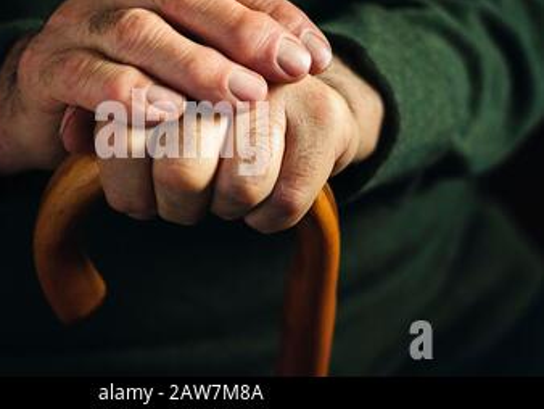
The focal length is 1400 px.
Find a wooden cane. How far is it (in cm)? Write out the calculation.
Location: (89, 284)
Opposite edges: (34, 232), (333, 300)
Size in pixels = sqrt((333 - 34)**2 + (300 - 232)**2) = 307 px
True size ~ 11.3 cm
Distance from the camera = focal length * true size / size in pixels = 1400 * 11.3 / 307 = 51.5 cm
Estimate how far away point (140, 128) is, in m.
0.478
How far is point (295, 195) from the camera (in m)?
0.487
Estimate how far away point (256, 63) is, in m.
0.481
